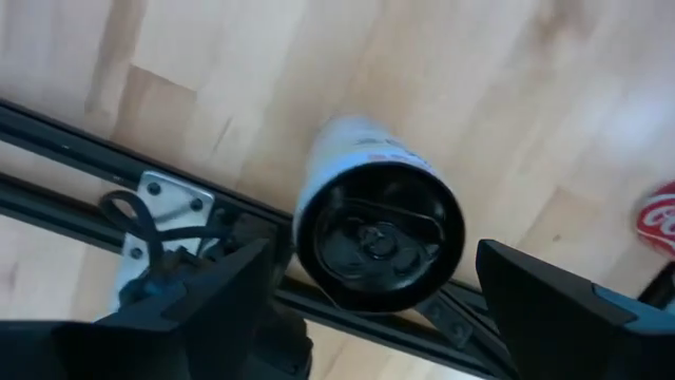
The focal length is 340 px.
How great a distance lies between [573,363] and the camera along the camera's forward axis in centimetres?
6.7

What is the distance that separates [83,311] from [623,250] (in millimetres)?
474

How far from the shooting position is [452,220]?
0.355ft

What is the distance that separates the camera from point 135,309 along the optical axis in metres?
0.063

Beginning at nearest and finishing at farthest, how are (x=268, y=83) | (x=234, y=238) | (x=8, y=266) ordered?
(x=234, y=238) < (x=268, y=83) < (x=8, y=266)

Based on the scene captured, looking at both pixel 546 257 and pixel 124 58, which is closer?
pixel 124 58

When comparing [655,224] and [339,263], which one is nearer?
[339,263]

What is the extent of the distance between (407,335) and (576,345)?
24.5 cm

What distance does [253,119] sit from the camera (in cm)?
24.6

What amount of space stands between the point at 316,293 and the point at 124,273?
0.474 ft

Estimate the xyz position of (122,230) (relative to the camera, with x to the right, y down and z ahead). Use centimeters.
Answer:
(-15.8, 2.7, 24.6)

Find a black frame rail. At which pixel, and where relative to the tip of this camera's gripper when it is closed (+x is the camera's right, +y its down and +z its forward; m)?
(95, 148), offset (-0.179, -0.050, 0.123)

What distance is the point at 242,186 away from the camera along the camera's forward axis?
0.263 metres

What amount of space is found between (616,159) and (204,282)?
0.324 meters

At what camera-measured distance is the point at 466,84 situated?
246 mm

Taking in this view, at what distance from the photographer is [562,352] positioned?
2.72 inches

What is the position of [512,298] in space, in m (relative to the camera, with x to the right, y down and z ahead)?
(0.044, 0.027, 0.086)

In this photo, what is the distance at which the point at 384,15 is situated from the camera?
22.8cm
